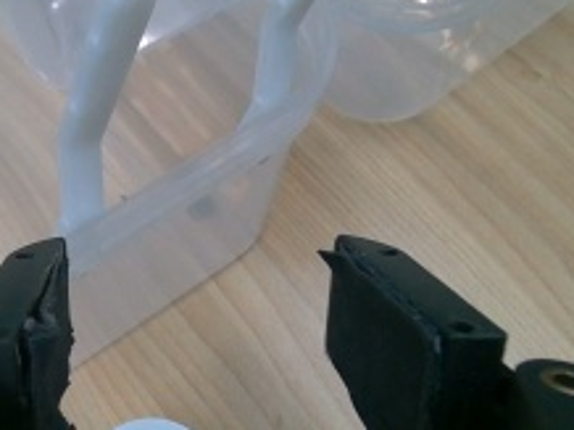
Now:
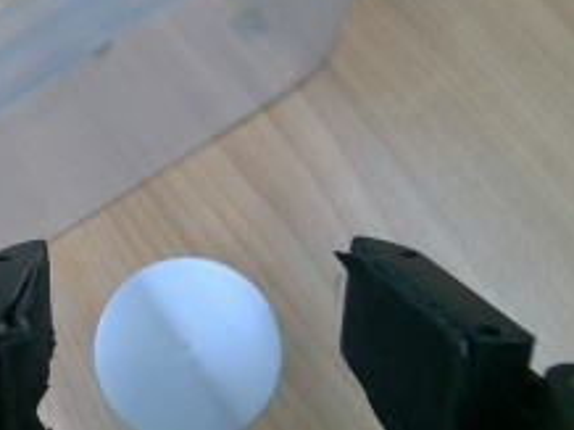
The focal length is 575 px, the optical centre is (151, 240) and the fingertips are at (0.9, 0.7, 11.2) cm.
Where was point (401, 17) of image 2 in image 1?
[317, 200]
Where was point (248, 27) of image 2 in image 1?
[200, 212]
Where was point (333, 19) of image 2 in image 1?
[264, 204]
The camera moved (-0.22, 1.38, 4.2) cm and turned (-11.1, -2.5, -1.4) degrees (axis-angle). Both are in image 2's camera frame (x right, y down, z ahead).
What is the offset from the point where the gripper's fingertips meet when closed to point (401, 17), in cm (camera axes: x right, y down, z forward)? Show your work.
In image 1: (317, 200)
Lens distortion: small
Without the rotation = (317, 200) rotated by (11.1, 2.5, 1.4) degrees = (353, 88)
Shift in y = 88 - 17 = 71 px
Pixels from centre = 88 - 240 = -152 px
Depth = (focal length * move down - pixels from centre * move ahead) / shift = (575 * 1.38 - (-152) * 4.2) / 71 = (793.5 - (-638.4)) / 71 = 1431.9 / 71 = 20.2 cm
Right of the camera = (x - centre x) * depth / focal length = (401 - 151) * 20.2 / 575 = 8.8 cm
Down from the camera = (y - centre y) * depth / focal length = (17 - 240) * 20.2 / 575 = -7.8 cm
Offset = (right, down, depth) - fingertips = (8.8, -7.8, 20.2) - (0.9, 0.7, 11.2) = (7.9, -8.5, 9.0) cm
Would the fingertips close on that exact spot? no
